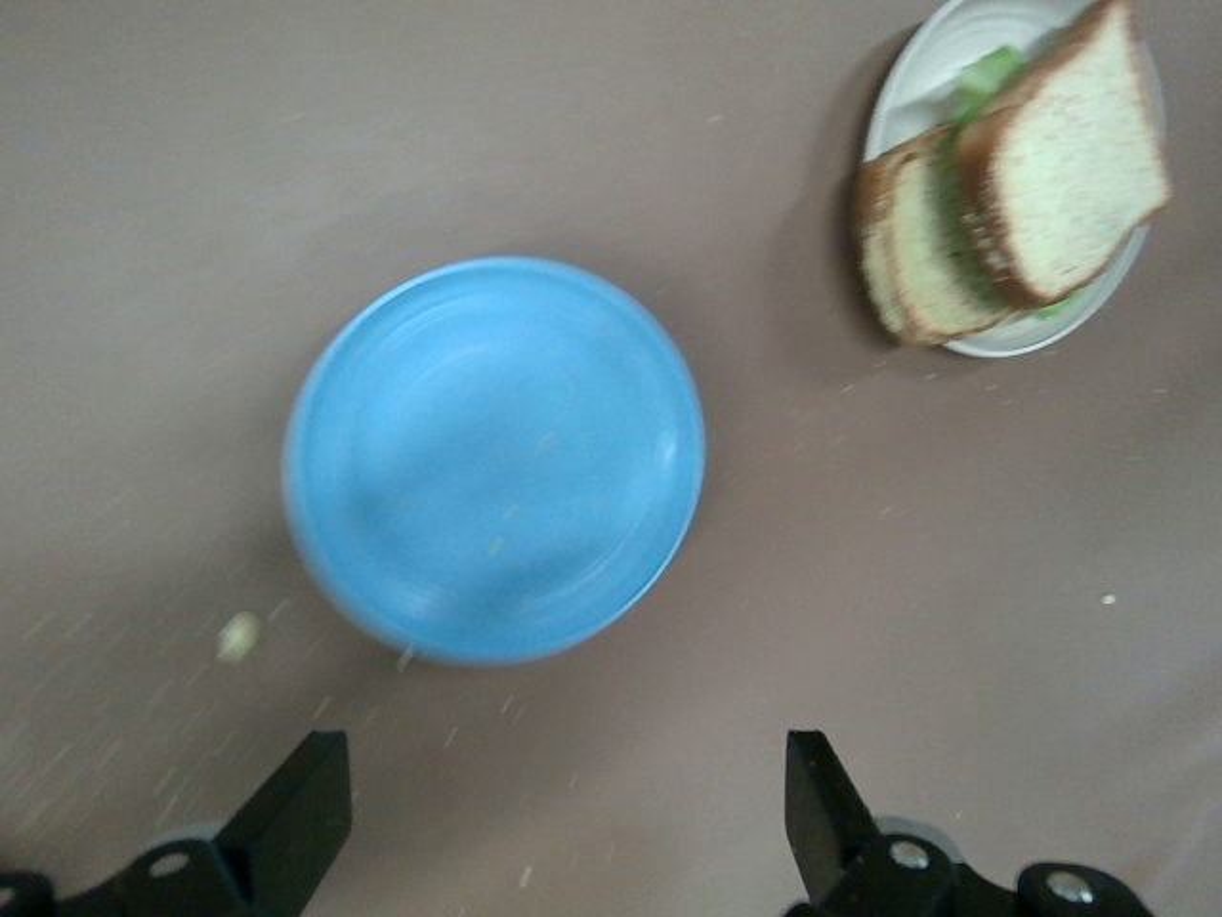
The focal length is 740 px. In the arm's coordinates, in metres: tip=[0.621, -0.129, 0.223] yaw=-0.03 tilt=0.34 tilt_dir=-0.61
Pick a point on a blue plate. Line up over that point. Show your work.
Blue plate: pixel (493, 459)
Where the gripper would land: (468, 477)
Error right in the picture ≈ 0.013 m
Error up in the picture ≈ 0.008 m
Picture right, in the arm's axes = (cos(yaw), sin(yaw)) = (cos(-0.03), sin(-0.03)) = (1.000, -0.030)
Picture up, in the arm's axes = (-sin(yaw), cos(yaw)) = (0.030, 1.000)
Move = error right × picture right + error up × picture up = 0.013 × (1.000, -0.030) + 0.008 × (0.030, 1.000) = (0.013, 0.008) m
Goal = tip + move = (0.621, -0.129) + (0.013, 0.008) = (0.634, -0.121) m
Length of the move = √(0.013² + 0.008²) = 0.015 m
Lined up before the move (within 0.02 m)? 0.015 < 0.02, so yes
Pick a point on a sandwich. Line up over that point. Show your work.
Sandwich: pixel (1011, 182)
Where the gripper would land: (468, 477)
Error right in the picture ≈ 0.251 m
Error up in the picture ≈ 0.137 m
Picture right, in the arm's axes = (cos(yaw), sin(yaw)) = (cos(-0.03), sin(-0.03)) = (1.000, -0.030)
Picture up, in the arm's axes = (-sin(yaw), cos(yaw)) = (0.030, 1.000)
Move = error right × picture right + error up × picture up = 0.251 × (1.000, -0.030) + 0.137 × (0.030, 1.000) = (0.255, 0.129) m
Goal = tip + move = (0.621, -0.129) + (0.255, 0.129) = (0.876, 0.000) m
Length of the move = √(0.255² + 0.129²) = 0.286 m
Lined up before the move (within 0.02 m)? 0.286 ≥ 0.02, so no
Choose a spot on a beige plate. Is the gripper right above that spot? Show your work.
Beige plate: pixel (1039, 344)
Where the gripper would land: (468, 477)
Error right in the picture ≈ 0.337 m
Error up in the picture ≈ 0.052 m
Picture right, in the arm's axes = (cos(yaw), sin(yaw)) = (cos(-0.03), sin(-0.03)) = (1.000, -0.030)
Picture up, in the arm's axes = (-sin(yaw), cos(yaw)) = (0.030, 1.000)
Move = error right × picture right + error up × picture up = 0.337 × (1.000, -0.030) + 0.052 × (0.030, 1.000) = (0.339, 0.042) m
Goal = tip + move = (0.621, -0.129) + (0.339, 0.042) = (0.960, -0.087) m
Length of the move = √(0.339² + 0.042²) = 0.342 m
Lined up (within 0.02 m)? 0.342 ≥ 0.02, so no
